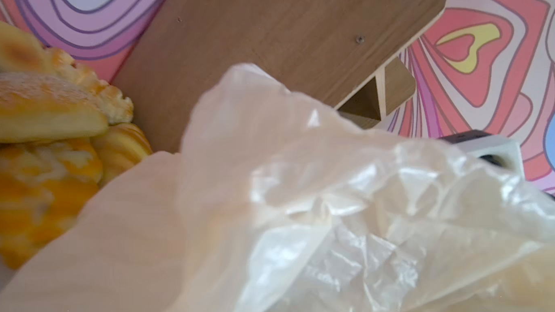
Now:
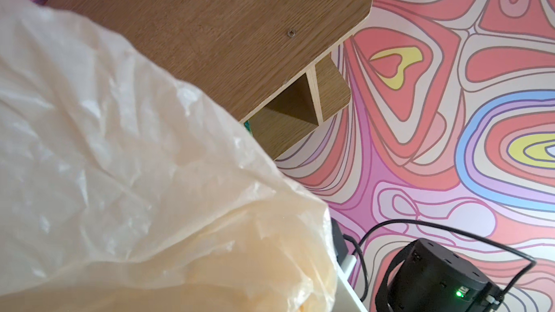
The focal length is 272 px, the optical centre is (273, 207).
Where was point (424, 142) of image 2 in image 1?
[505, 127]
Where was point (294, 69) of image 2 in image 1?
[363, 74]
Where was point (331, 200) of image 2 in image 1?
hidden
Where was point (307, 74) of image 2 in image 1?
[376, 77]
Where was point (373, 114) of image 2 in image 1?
[442, 102]
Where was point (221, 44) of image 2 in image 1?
[290, 58]
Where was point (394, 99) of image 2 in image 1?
[466, 84]
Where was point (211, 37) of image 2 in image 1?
[281, 53]
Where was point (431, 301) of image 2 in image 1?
moved
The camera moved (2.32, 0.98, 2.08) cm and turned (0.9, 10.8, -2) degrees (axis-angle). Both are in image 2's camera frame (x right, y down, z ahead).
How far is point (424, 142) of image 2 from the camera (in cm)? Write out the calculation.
Same point in image 1: (505, 127)
Lens distortion: small, but non-square pixels can throw off triangulation
Depth ≈ 60.7 cm
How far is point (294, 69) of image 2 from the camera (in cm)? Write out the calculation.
Same point in image 1: (363, 74)
Lens distortion: small, but non-square pixels can throw off triangulation
Depth ≈ 28.6 cm
